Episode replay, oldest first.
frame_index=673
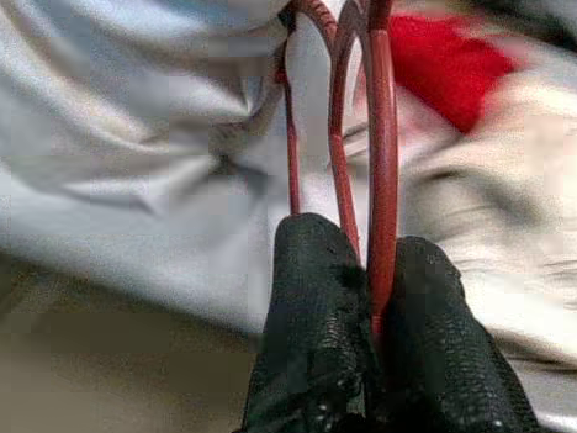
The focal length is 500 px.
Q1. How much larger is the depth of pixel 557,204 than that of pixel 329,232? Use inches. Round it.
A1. ~8 in

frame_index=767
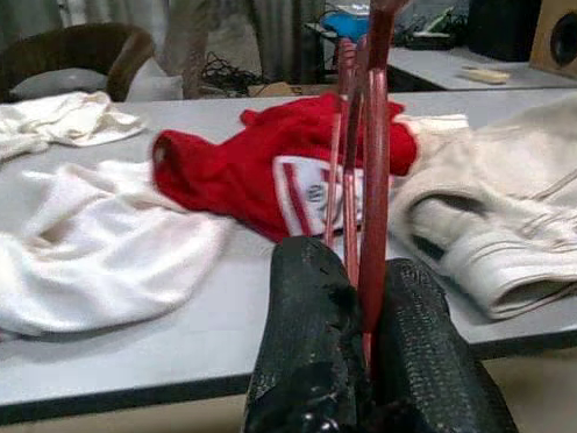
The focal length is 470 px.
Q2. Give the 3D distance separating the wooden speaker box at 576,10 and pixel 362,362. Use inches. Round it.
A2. ~48 in

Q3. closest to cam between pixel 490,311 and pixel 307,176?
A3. Pixel 490,311

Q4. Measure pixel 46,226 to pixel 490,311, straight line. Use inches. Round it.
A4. ~12 in

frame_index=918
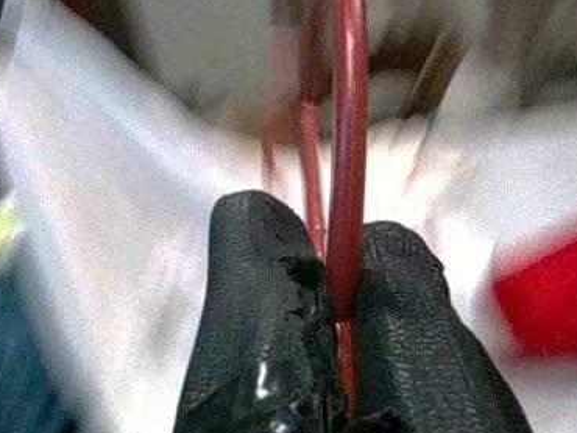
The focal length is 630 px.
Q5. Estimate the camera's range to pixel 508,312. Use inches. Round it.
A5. ~15 in

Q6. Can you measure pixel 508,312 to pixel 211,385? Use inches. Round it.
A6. ~14 in

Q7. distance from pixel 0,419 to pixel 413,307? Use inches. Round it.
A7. ~14 in

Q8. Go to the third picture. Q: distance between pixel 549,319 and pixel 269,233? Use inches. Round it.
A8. ~13 in

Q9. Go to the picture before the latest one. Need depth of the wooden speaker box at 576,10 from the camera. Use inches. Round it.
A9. ~40 in

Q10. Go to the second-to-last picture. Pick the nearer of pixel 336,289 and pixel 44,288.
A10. Pixel 336,289

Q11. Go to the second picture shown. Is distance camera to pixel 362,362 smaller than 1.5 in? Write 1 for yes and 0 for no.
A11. 0

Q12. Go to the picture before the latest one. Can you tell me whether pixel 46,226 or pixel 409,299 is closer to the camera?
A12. Pixel 409,299

